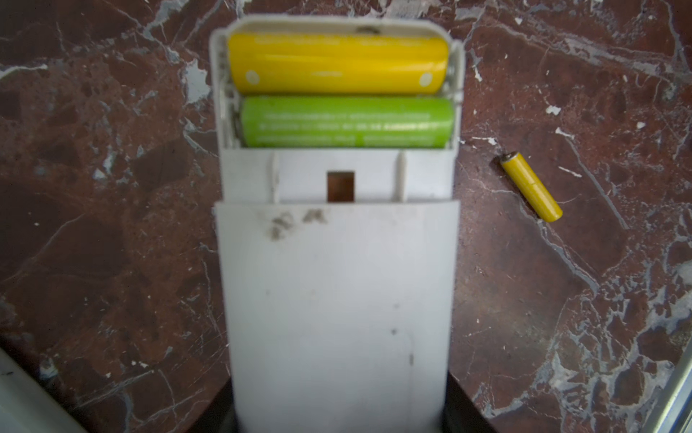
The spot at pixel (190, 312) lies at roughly 0.140 metres from the camera.
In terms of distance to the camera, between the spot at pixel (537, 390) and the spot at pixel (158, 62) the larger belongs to the spot at pixel (537, 390).
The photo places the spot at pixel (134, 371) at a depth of 0.141 metres.
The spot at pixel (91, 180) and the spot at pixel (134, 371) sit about 0.104 metres from each other.
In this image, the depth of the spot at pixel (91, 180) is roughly 0.134 metres.
